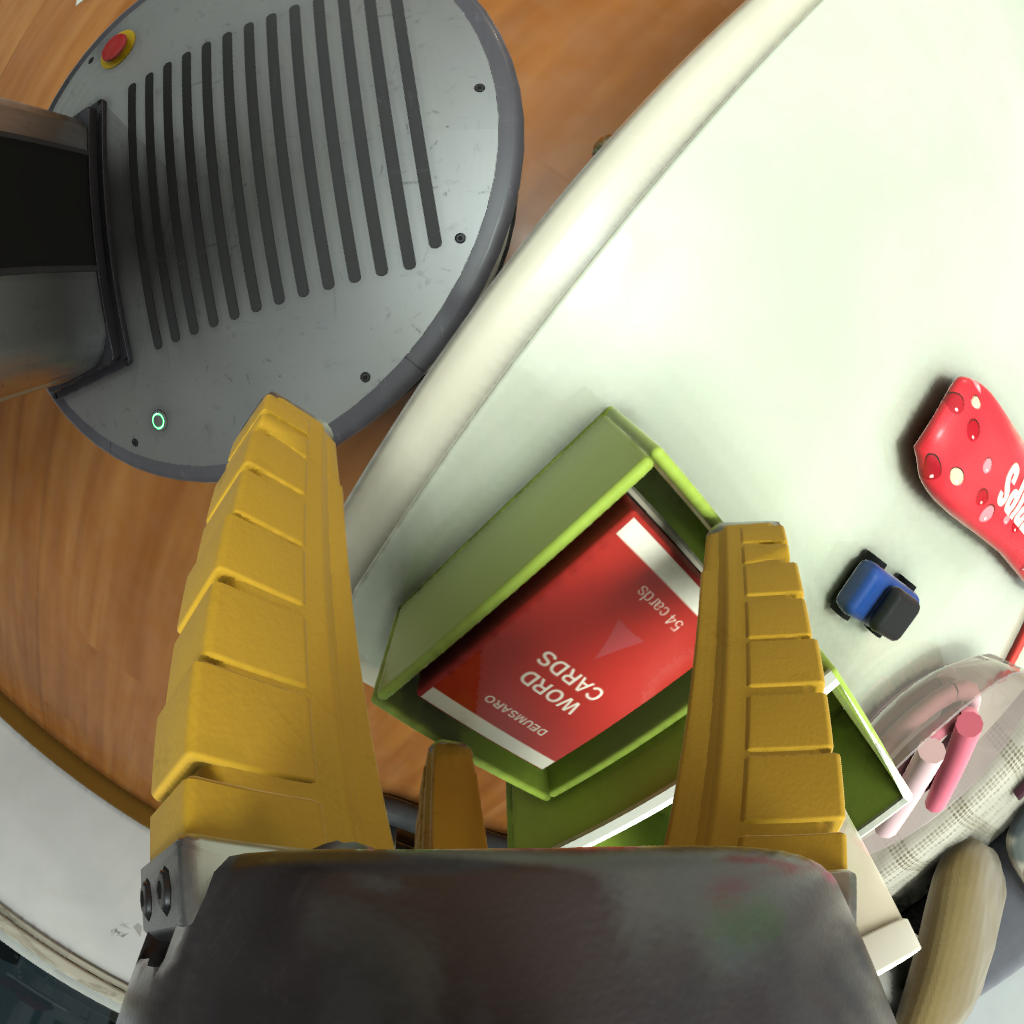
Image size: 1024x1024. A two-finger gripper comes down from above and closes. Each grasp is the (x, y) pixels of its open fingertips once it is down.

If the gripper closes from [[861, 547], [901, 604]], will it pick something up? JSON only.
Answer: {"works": true}

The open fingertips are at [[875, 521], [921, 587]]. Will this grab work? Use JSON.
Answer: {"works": false, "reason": "slips"}

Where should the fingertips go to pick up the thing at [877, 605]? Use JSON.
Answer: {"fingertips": [[849, 630], [913, 569]]}

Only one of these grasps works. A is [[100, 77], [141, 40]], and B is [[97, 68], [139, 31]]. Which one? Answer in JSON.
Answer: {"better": "B", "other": "slips"}

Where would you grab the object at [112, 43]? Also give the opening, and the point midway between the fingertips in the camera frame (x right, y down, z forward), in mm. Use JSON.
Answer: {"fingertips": [[102, 70], [135, 26]], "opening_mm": 56, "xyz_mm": [-389, -458, 202]}

